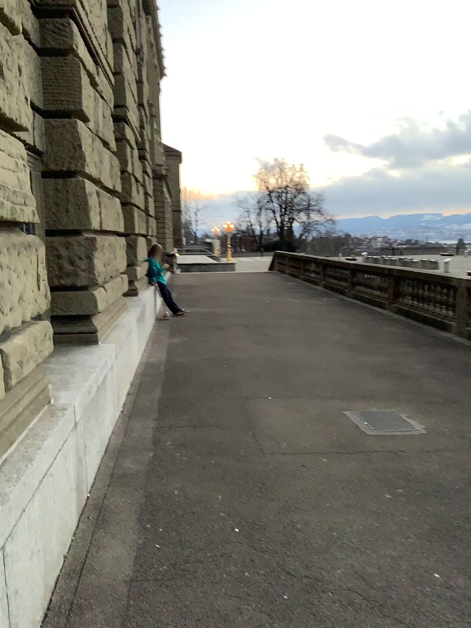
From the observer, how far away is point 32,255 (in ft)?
8.87

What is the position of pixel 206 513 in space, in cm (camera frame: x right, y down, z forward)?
(-18, 128, 326)

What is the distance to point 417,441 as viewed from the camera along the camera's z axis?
4.48 metres

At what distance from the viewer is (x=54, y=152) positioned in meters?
4.49

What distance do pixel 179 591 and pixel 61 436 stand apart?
961 millimetres

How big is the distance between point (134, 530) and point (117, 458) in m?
1.00

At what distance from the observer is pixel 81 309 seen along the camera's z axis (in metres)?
4.73

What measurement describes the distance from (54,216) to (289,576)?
134 inches

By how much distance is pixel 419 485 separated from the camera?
12.1 ft

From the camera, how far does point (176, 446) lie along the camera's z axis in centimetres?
425

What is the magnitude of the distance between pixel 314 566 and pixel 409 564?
0.52m

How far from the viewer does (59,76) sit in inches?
181

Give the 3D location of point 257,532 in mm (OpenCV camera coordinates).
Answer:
(135, 1318, 3057)

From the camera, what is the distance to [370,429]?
15.5 ft

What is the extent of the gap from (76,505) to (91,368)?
137cm

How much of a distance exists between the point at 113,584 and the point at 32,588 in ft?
1.70

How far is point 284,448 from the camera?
426cm

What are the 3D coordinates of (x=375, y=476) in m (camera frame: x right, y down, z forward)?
(1.03, 1.23, 3.81)
